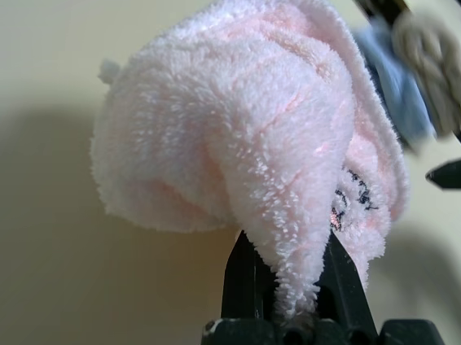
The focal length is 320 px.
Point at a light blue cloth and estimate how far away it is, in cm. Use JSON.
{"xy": [393, 80], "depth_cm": 37.3}
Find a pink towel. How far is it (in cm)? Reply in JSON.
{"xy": [245, 120], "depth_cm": 7.8}
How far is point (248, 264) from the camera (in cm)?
8.9
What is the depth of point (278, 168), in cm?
7.9
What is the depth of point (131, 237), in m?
0.161
